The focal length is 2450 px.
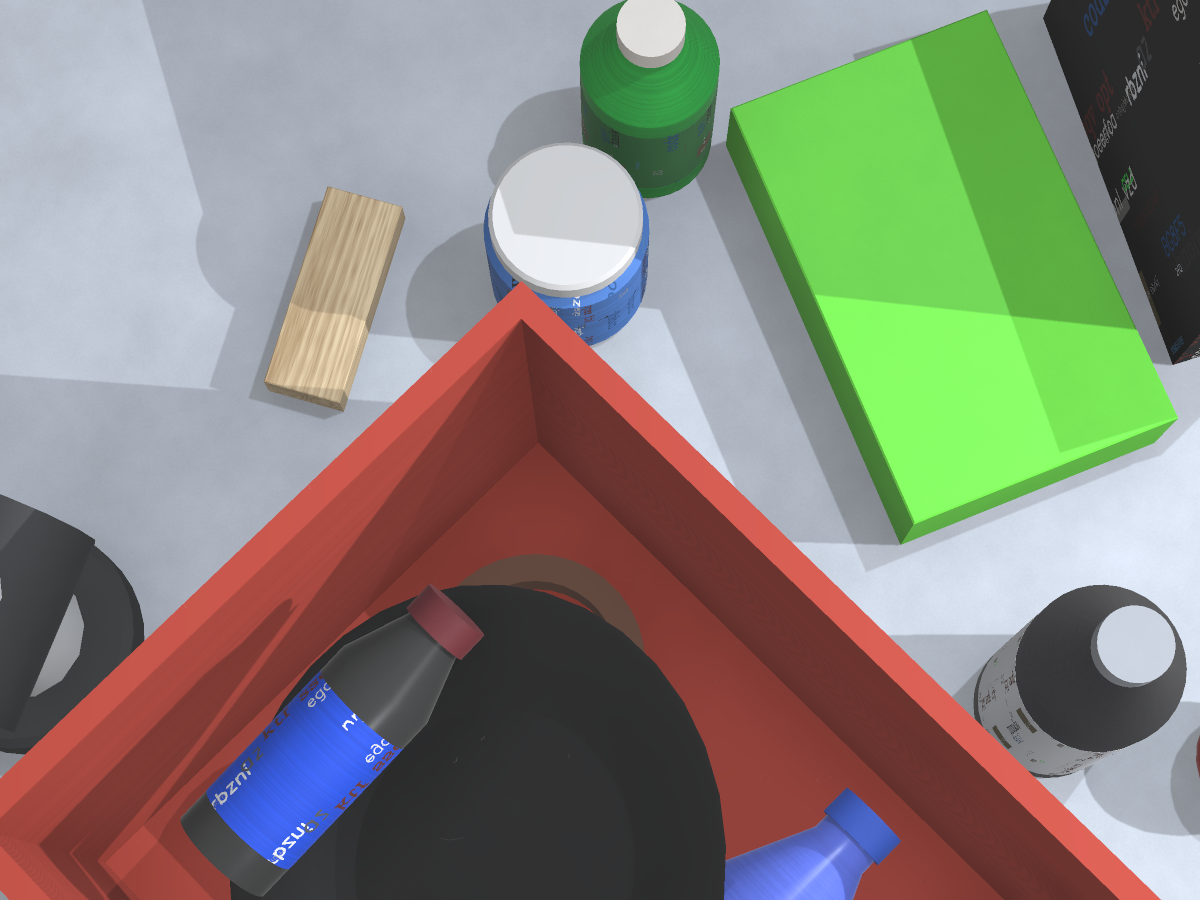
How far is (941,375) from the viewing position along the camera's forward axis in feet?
3.661

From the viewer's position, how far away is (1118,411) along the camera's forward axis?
1.112m

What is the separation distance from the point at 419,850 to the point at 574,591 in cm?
17.5

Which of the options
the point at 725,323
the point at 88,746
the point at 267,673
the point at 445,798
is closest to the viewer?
the point at 88,746

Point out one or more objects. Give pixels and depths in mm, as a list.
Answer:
- box [946, 276]: 1126 mm
- jar [570, 237]: 1086 mm

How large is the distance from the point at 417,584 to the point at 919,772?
25.9 cm

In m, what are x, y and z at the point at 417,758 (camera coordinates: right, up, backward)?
(-0.075, -0.126, -1.000)

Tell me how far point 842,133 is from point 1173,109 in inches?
6.23

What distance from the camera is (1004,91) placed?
45.11 inches

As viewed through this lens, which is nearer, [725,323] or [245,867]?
[245,867]

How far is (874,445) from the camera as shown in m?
1.120

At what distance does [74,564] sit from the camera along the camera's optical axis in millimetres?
1021

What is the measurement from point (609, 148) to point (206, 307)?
21.1 centimetres

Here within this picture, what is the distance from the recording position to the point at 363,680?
3.112 ft

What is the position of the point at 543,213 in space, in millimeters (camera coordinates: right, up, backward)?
(-25, 105, -1089)

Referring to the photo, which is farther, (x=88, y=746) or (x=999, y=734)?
(x=999, y=734)

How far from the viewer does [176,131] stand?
119.9 centimetres

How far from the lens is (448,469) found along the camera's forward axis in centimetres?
105.3
